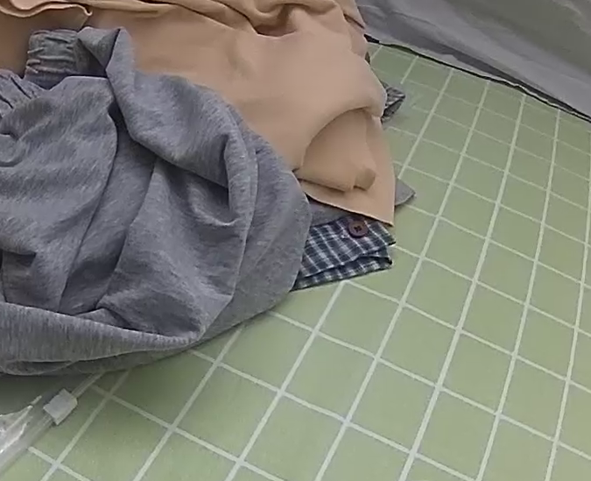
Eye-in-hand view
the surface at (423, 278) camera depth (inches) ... 16.3
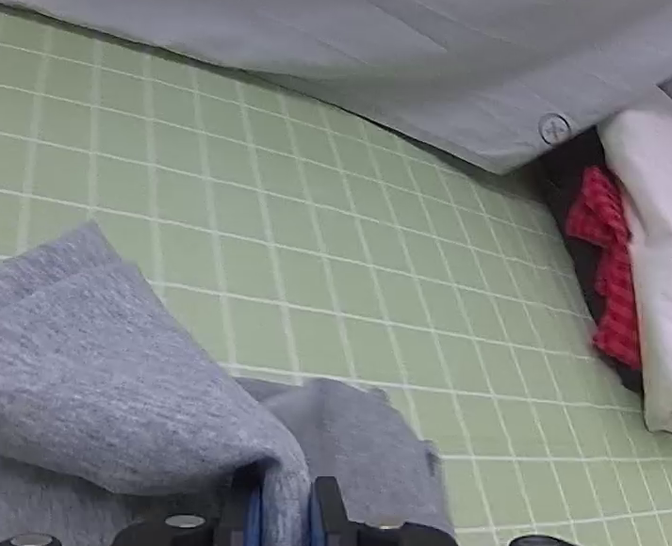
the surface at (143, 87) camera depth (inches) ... 18.5
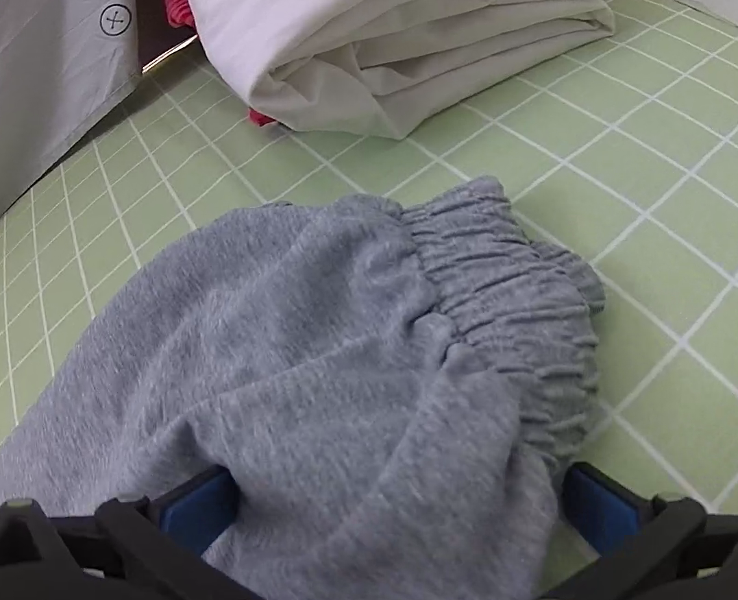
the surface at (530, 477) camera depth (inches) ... 4.3
